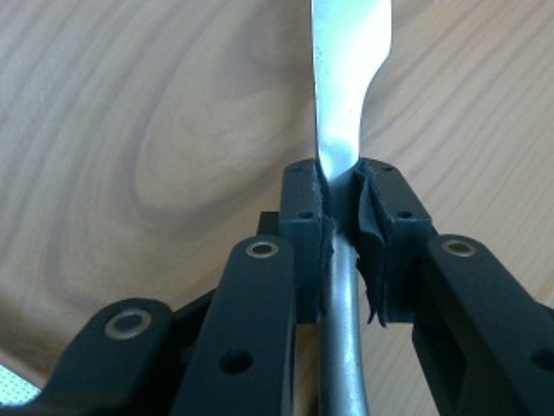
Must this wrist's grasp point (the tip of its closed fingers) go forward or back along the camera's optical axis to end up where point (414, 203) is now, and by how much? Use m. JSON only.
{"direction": "back", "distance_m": 0.030}

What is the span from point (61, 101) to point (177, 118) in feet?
0.10

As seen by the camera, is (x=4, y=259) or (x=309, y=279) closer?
(x=309, y=279)

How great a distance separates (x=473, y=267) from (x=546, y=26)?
124mm

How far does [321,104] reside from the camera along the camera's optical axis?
9.8cm

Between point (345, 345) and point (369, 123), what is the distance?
0.229 feet

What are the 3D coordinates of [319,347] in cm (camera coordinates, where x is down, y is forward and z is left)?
(3.9, 10.3, -1.2)

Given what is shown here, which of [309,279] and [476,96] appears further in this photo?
[476,96]

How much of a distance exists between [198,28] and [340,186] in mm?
63

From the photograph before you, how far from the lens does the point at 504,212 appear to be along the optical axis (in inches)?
5.19

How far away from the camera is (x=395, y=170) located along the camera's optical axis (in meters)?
0.10

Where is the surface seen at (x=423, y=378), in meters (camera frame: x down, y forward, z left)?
(0.060, 0.128, -0.052)

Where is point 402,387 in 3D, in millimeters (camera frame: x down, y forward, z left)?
(63, 127, -44)

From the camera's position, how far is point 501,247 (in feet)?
0.43

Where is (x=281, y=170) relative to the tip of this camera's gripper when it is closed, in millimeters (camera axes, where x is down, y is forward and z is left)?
(-14, 8, 19)

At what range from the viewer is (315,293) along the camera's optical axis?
81 mm

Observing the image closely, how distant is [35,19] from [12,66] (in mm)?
14

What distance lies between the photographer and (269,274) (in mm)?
68

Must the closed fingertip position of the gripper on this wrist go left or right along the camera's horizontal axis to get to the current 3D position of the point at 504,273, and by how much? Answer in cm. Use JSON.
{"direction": "right", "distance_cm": 2.1}

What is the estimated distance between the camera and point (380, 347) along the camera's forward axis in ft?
0.41

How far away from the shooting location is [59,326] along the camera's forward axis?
108 mm

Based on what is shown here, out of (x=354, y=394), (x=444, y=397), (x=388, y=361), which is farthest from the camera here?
(x=388, y=361)

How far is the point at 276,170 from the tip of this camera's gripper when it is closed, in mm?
26

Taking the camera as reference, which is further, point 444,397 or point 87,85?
point 87,85

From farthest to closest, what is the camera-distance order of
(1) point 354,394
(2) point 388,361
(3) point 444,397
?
(2) point 388,361, (1) point 354,394, (3) point 444,397

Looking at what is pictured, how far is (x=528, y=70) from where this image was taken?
132 mm

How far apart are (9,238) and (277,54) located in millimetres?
91
